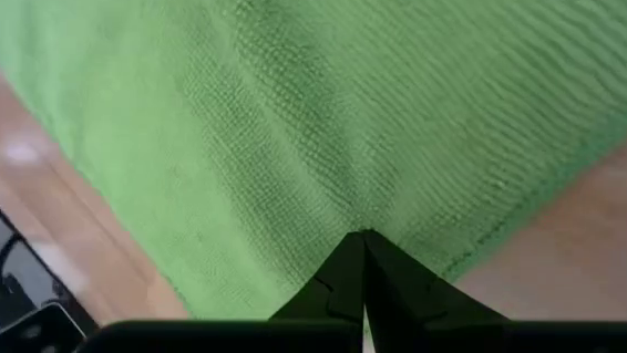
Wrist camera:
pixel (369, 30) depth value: 9.2 cm
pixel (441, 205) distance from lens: 9.4 cm
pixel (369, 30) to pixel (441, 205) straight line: 4.9 cm
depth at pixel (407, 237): 10.2 cm
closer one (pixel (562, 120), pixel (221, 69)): pixel (562, 120)
